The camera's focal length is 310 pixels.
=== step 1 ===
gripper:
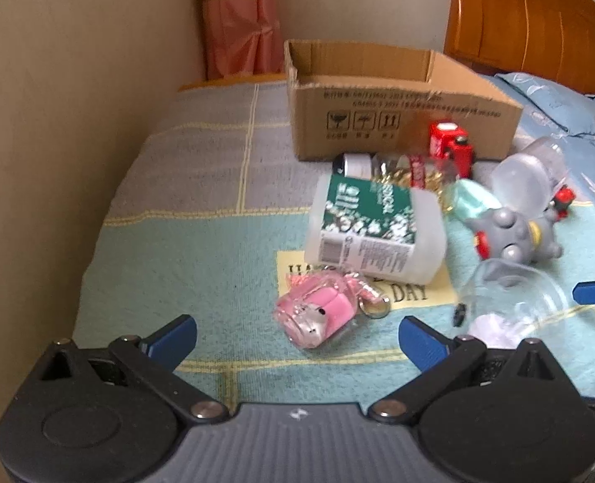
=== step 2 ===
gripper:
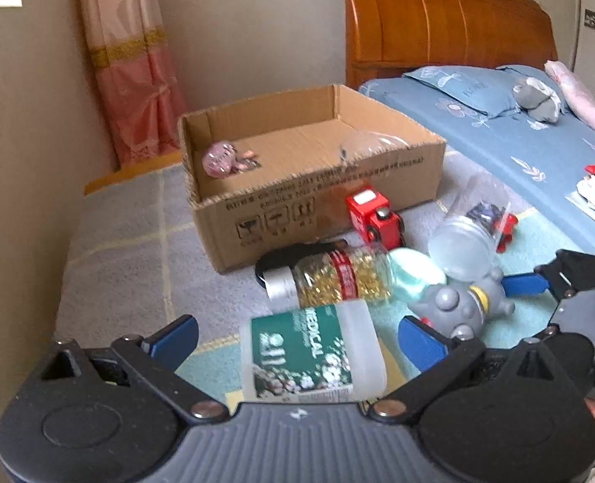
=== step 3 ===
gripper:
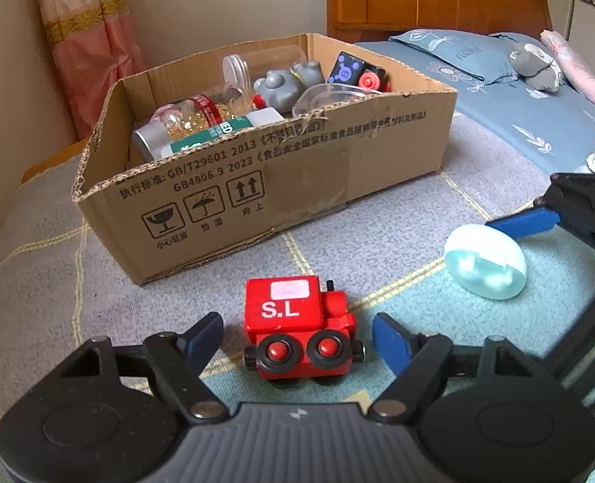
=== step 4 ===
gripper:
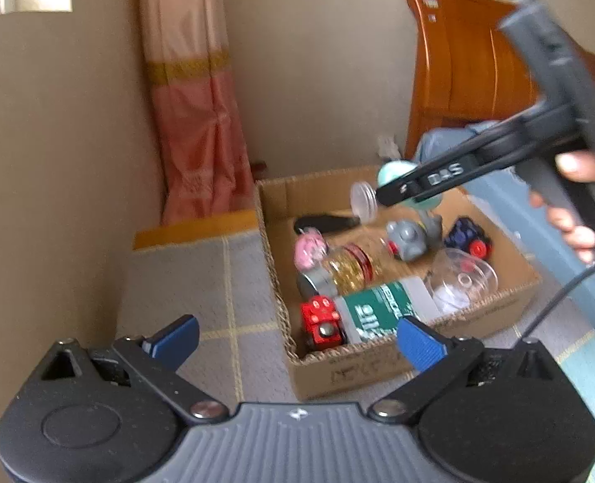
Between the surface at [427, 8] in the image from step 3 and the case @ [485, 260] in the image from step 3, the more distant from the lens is the surface at [427, 8] in the image from step 3.
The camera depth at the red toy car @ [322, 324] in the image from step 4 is nine inches.
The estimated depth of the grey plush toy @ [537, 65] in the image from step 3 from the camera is twenty-seven inches.
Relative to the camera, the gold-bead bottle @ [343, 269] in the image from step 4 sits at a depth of eleven inches.
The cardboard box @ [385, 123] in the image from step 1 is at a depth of ten inches.
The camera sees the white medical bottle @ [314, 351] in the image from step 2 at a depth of seven inches.
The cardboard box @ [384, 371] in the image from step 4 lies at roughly nine inches from the camera.
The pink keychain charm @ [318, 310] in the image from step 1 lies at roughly six inches from the camera.
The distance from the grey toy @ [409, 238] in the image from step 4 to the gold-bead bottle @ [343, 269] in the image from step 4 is four inches.
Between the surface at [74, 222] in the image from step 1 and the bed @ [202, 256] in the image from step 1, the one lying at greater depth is the surface at [74, 222] in the image from step 1.
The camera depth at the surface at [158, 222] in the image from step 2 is thirteen inches.
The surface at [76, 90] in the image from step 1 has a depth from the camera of ten inches.
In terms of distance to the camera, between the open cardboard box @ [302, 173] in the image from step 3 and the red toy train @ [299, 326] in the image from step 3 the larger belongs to the open cardboard box.
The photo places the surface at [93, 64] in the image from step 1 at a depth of eleven inches.
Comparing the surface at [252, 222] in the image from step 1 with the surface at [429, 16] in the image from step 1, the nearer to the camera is the surface at [252, 222] in the image from step 1.
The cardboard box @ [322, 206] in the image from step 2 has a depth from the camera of eleven inches.
